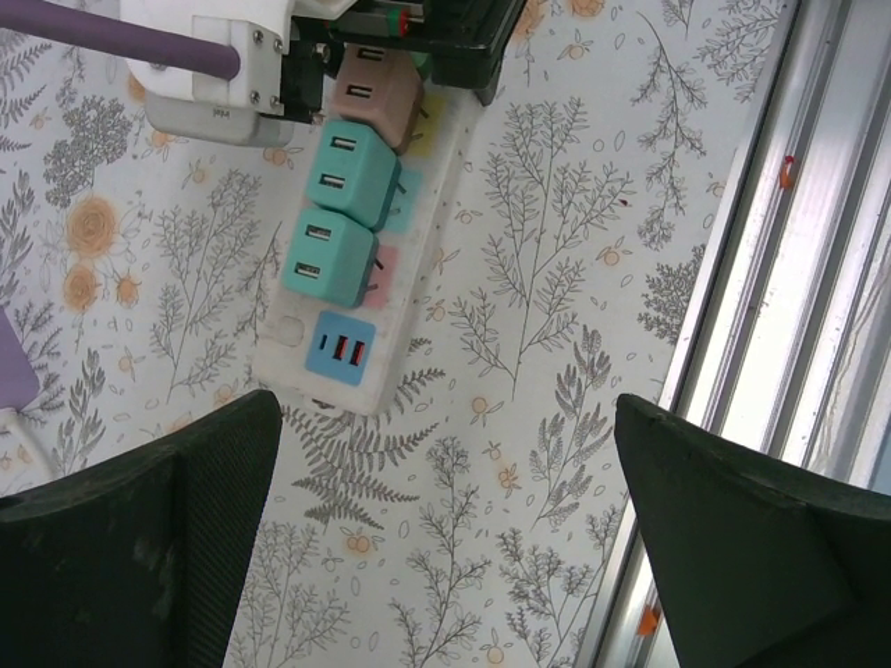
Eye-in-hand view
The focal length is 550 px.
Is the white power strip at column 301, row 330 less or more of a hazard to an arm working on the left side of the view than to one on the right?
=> more
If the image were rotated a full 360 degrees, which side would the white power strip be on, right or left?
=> left
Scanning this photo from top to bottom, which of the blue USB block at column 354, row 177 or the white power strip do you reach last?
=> the white power strip
